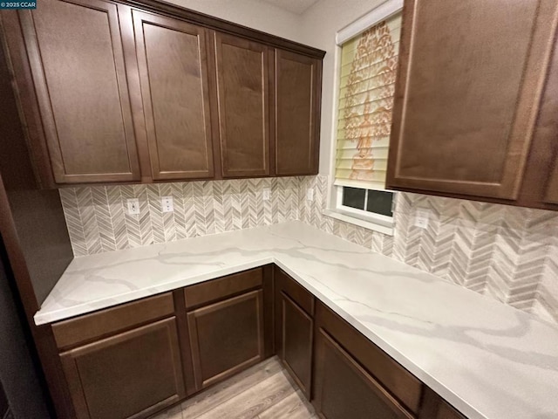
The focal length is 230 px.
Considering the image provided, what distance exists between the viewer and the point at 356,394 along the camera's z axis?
102 centimetres

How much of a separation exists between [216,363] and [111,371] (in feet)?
1.90

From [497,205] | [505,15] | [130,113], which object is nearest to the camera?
[505,15]

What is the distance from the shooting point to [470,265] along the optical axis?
1117 millimetres

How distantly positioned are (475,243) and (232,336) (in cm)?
147

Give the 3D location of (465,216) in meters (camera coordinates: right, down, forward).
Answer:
(0.90, 0.03, 1.11)

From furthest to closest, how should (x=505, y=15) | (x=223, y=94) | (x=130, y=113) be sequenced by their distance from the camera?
(x=223, y=94) → (x=130, y=113) → (x=505, y=15)

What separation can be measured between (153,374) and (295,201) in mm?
1623

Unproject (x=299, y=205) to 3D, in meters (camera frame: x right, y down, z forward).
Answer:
(0.20, -0.04, 2.22)

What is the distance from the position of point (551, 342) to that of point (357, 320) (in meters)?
0.68

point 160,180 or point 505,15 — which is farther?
point 160,180

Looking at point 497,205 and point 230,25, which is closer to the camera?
point 497,205

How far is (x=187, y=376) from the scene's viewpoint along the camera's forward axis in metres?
1.41

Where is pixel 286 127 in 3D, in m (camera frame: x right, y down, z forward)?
(0.05, -0.60, 1.68)

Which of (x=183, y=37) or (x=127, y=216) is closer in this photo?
(x=183, y=37)

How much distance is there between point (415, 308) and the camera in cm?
100

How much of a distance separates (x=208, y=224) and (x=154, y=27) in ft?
4.13

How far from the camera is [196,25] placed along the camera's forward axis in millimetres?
1265

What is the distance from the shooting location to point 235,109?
1468mm

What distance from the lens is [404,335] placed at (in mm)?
846

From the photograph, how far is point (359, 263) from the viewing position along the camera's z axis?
140 centimetres

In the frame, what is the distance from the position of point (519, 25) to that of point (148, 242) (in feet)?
6.77

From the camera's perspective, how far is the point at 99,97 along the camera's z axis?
1.12 metres
